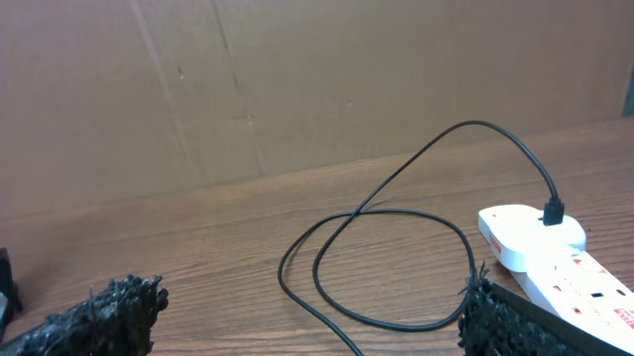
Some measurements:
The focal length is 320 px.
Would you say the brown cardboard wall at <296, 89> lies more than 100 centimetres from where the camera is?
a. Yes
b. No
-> b.
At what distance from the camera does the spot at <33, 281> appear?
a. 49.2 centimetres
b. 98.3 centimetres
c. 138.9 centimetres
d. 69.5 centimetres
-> a.
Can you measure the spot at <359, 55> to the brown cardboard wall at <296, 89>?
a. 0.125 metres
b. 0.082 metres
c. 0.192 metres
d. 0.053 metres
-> a.
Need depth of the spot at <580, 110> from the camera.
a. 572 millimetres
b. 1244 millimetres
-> a.
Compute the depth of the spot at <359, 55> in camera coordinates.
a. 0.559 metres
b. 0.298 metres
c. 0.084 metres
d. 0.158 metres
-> a.
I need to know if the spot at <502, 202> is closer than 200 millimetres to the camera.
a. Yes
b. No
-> b.
